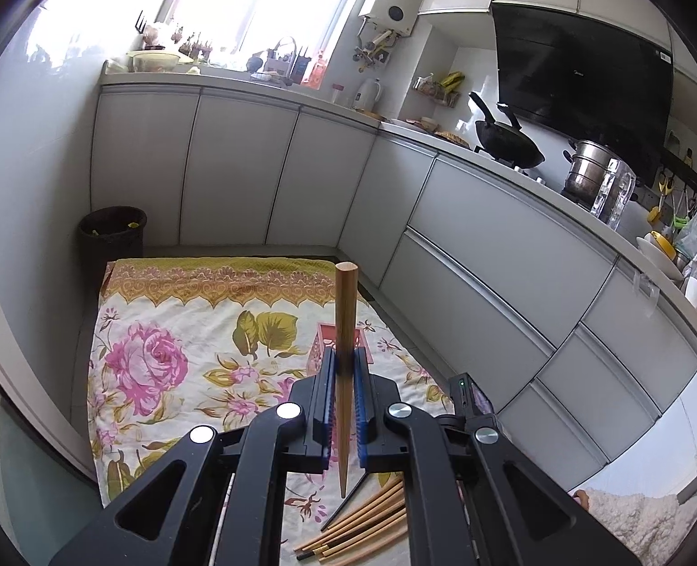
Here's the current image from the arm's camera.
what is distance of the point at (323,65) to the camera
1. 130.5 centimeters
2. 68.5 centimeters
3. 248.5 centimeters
1
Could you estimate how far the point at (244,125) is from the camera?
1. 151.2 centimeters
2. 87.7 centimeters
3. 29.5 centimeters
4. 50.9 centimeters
2
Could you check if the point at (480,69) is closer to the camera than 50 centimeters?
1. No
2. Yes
1
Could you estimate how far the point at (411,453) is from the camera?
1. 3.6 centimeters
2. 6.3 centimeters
2
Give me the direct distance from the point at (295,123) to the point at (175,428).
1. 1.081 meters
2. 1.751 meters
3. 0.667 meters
1
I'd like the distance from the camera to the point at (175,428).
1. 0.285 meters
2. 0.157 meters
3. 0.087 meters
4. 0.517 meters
1
